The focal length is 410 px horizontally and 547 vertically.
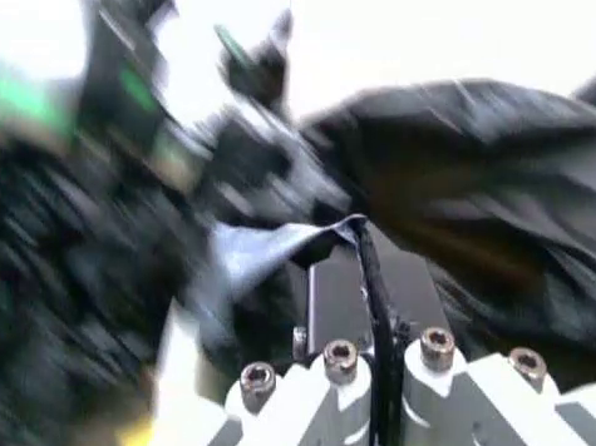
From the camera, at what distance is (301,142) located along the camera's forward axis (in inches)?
10.07

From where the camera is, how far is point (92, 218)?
67.3 centimetres

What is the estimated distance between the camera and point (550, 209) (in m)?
0.197

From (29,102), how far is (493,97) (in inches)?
9.35

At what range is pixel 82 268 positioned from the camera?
2.179 ft

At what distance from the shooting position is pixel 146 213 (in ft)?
2.302

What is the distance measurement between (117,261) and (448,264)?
595 millimetres

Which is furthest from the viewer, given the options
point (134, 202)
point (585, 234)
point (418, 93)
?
point (134, 202)

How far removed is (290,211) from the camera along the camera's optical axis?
0.799 ft

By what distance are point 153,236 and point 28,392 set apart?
0.815 ft

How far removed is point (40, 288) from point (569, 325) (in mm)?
698

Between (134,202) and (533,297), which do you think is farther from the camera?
(134,202)

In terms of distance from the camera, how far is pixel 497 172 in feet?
0.722

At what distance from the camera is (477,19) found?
1.653 feet

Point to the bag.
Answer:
(360,254)

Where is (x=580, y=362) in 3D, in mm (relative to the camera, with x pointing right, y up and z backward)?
(123, -46, -168)

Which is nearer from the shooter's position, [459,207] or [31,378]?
[459,207]

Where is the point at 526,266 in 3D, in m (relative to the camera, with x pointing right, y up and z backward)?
(0.114, -0.016, -0.196)
